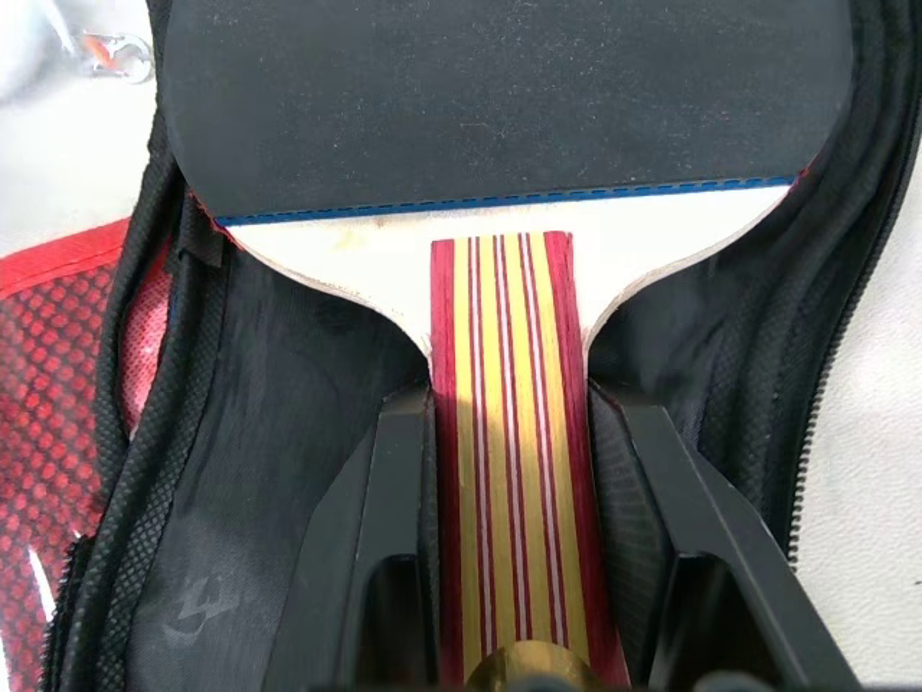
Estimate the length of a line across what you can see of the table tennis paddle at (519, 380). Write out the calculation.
Physical size ≈ 7.3 cm
Edge pixels: (507, 208), (538, 638)
Size in pixels = √((538 − 507)² + (638 − 208)²) = 431 px
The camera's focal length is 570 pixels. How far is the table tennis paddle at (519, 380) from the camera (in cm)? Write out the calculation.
Distance = focal length × physical size ÷ size in pixels = 570 × 7.3 ÷ 431 = 9.7 cm
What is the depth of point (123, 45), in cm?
18.2
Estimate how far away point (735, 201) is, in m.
0.106
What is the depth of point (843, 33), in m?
0.113
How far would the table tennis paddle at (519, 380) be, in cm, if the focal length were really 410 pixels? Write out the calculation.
Distance = focal length × physical size ÷ size in pixels = 410 × 7.3 ÷ 431 = 6.9 cm
